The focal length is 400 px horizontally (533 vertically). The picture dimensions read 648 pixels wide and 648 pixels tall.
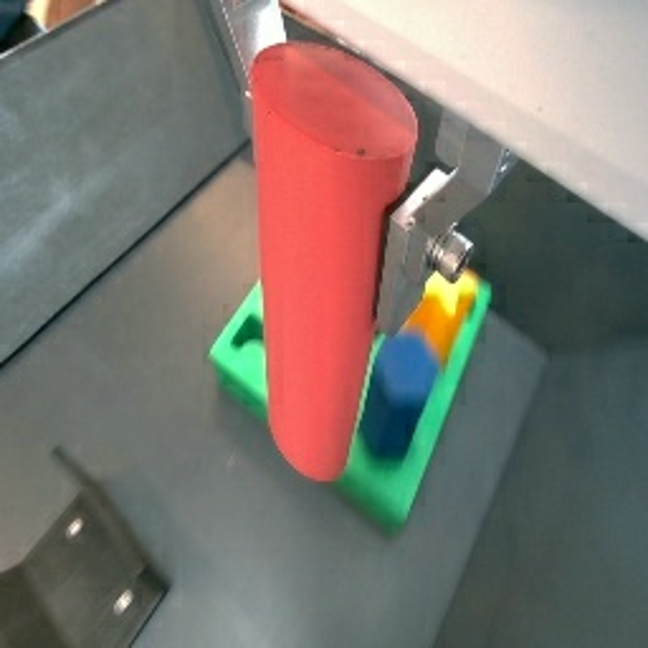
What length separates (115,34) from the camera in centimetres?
52.7

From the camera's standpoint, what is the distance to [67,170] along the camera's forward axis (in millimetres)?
491

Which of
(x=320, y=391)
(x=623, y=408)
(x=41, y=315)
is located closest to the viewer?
(x=320, y=391)

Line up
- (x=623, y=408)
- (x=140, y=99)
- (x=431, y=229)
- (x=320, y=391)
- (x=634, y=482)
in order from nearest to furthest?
(x=431, y=229), (x=320, y=391), (x=634, y=482), (x=623, y=408), (x=140, y=99)

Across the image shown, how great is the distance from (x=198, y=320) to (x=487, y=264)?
359 mm

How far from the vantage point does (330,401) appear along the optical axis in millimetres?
165

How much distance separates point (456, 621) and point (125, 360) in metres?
0.404

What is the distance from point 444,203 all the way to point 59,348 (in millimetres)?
499

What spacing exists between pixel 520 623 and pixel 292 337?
29.4 centimetres

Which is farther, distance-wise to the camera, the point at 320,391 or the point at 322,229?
the point at 320,391

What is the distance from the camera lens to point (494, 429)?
435 mm

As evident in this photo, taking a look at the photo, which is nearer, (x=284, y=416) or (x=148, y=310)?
(x=284, y=416)

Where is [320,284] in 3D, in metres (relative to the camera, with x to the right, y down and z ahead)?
(0.001, -0.010, 0.131)

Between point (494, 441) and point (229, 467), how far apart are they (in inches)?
11.30

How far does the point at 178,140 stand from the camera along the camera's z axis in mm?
568

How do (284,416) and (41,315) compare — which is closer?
(284,416)

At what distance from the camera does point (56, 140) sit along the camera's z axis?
0.486m

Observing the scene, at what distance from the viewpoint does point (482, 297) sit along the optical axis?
45.0 cm

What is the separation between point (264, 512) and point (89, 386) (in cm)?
23.1

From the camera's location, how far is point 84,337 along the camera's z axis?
1.558 ft

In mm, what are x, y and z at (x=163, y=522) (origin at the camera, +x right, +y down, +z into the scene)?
(-152, 148, 388)

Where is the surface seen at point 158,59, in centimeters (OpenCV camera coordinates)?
(-22.5, -28.2, 55.7)

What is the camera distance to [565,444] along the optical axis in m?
0.384
